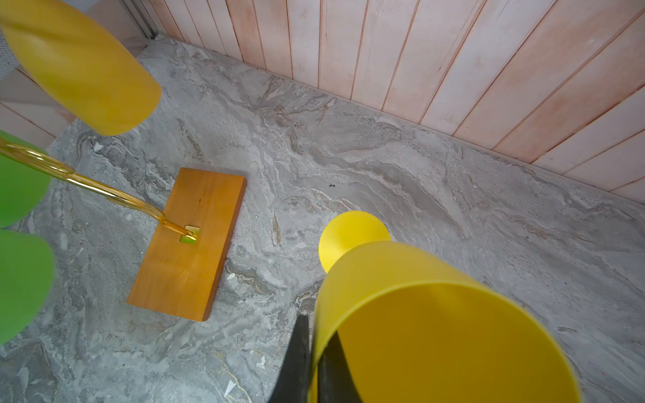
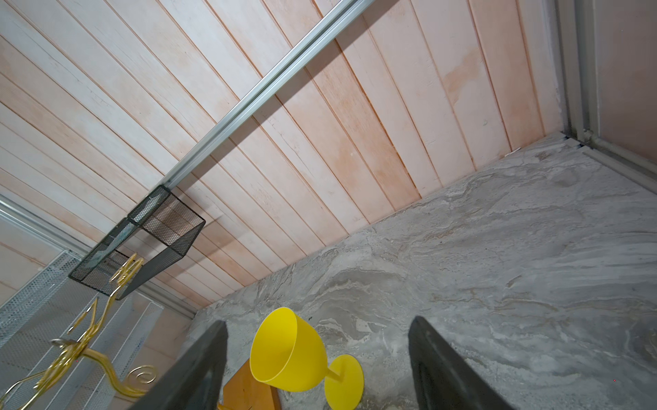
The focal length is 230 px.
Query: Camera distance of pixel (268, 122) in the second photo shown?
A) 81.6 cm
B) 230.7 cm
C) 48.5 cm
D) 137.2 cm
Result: C)
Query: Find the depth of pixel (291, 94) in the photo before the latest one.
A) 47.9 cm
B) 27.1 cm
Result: A)
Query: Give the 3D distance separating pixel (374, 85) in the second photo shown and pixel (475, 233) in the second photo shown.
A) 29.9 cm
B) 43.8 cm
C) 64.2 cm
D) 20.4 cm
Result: A)
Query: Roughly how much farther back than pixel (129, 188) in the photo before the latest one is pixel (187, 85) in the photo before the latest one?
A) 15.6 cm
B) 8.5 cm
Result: B)
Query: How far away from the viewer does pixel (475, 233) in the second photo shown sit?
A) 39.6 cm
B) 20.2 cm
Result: A)
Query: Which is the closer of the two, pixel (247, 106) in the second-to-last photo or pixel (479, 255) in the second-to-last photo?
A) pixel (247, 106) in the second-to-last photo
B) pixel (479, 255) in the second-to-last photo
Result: B)
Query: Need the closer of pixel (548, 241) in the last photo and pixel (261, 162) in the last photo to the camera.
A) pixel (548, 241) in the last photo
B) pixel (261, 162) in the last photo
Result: A)
